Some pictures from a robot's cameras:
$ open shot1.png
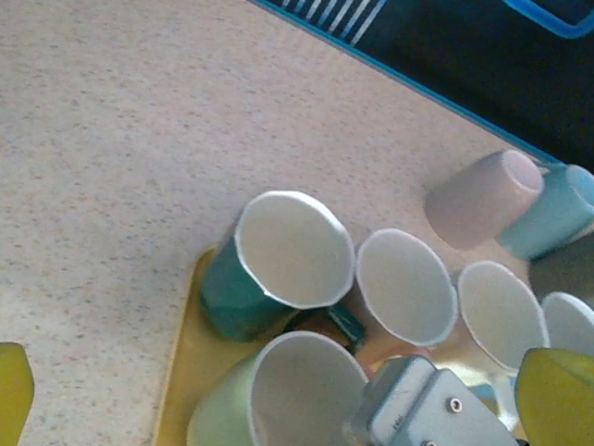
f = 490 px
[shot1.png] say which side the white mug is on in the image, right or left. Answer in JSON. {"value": "right"}
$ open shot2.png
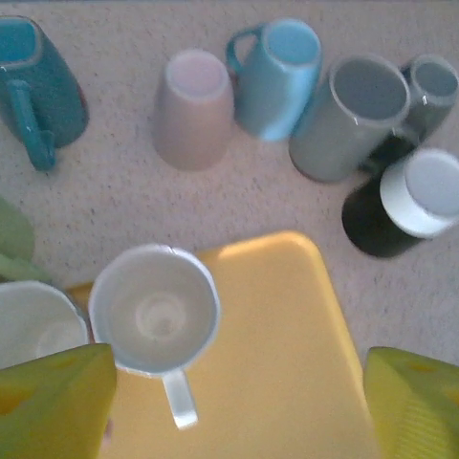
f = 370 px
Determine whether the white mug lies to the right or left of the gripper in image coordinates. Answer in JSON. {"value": "left"}
